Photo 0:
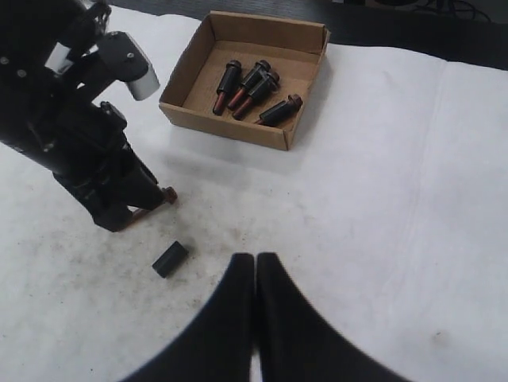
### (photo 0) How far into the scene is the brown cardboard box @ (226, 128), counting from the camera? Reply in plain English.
As far as I can tell, the brown cardboard box @ (226, 128) is 429 mm from the camera.

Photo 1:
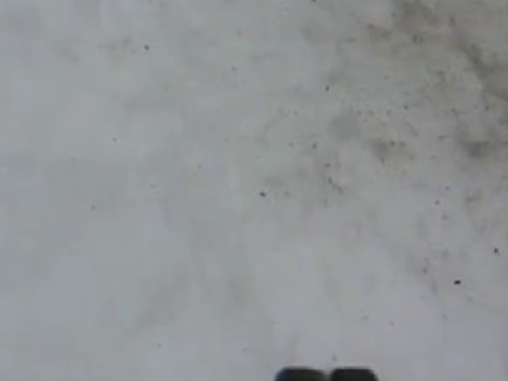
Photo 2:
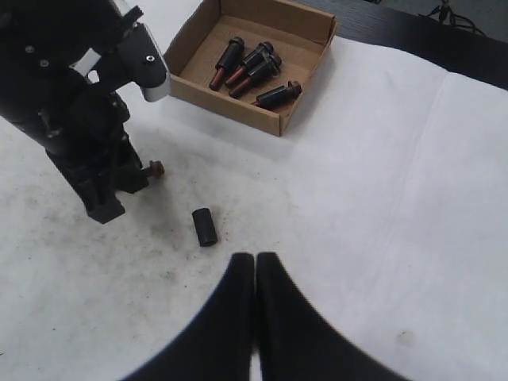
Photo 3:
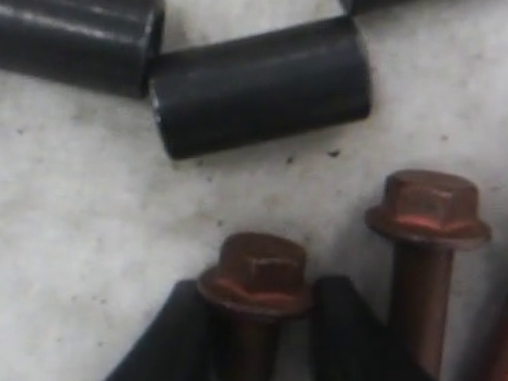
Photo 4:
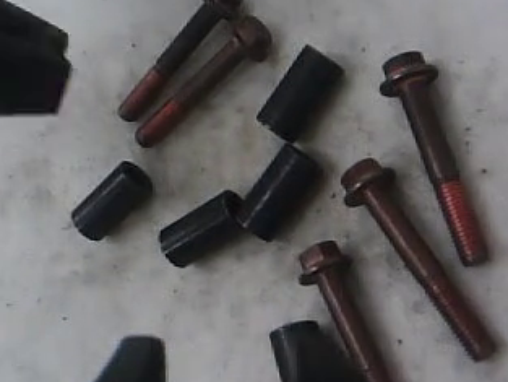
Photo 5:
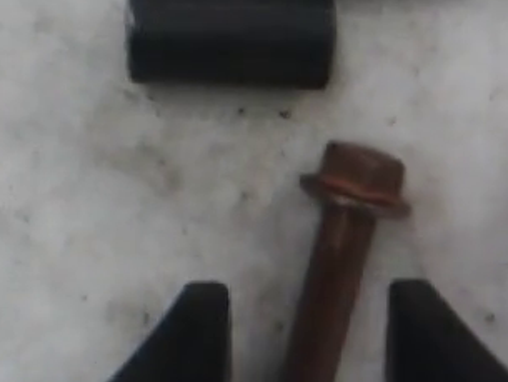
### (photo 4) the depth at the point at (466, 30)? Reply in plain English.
From the lens, the point at (466, 30) is about 276 mm away.

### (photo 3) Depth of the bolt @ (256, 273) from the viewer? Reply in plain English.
Relative to the camera, the bolt @ (256, 273) sits at a depth of 104 mm.

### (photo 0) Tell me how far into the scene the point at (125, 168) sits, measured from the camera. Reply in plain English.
The point at (125, 168) is at a depth of 331 mm.

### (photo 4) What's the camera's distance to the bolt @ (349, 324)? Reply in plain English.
The camera sees the bolt @ (349, 324) at a depth of 267 mm.

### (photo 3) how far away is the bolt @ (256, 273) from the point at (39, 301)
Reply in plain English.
The distance separating the point at (39, 301) and the bolt @ (256, 273) is roughly 42 mm.

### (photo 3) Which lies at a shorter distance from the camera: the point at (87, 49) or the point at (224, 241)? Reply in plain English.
Depth-wise, of the point at (87, 49) and the point at (224, 241), the nearer is the point at (87, 49).

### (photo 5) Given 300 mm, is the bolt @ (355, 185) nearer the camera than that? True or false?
True.

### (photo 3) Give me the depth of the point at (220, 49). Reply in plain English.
Relative to the camera, the point at (220, 49) sits at a depth of 104 mm.

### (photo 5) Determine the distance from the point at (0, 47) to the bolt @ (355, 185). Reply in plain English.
The point at (0, 47) and the bolt @ (355, 185) are 65 mm apart.

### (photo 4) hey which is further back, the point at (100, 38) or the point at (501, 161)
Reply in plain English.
Seen from the camera, of the point at (100, 38) and the point at (501, 161) the further one is the point at (100, 38).

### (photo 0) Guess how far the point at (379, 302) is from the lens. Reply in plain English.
The scene depth at the point at (379, 302) is 343 mm.

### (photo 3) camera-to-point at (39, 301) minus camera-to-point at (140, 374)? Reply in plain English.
Relative to the point at (140, 374), the point at (39, 301) is further back by 36 mm.

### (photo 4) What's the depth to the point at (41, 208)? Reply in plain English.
Relative to the camera, the point at (41, 208) sits at a depth of 369 mm.

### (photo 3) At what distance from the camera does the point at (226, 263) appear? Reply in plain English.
From where the picture was taken, the point at (226, 263) is about 109 mm away.

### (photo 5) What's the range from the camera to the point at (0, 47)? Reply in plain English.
The point at (0, 47) lies at roughly 142 mm from the camera.

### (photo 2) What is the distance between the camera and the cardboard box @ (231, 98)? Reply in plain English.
The depth of the cardboard box @ (231, 98) is 406 mm.

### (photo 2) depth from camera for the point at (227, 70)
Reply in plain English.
The camera sees the point at (227, 70) at a depth of 454 mm.

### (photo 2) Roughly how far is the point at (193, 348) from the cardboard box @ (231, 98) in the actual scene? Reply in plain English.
Straight-line distance, the point at (193, 348) to the cardboard box @ (231, 98): 355 mm.

